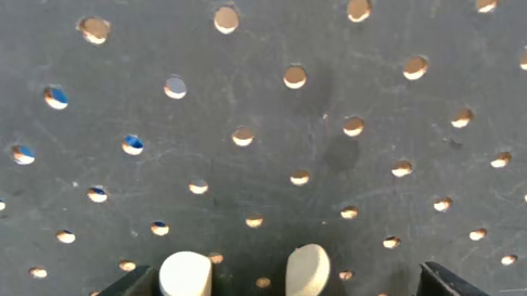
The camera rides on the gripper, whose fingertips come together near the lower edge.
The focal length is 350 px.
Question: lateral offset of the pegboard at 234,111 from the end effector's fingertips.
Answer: 0.4 in to the left, more or less.

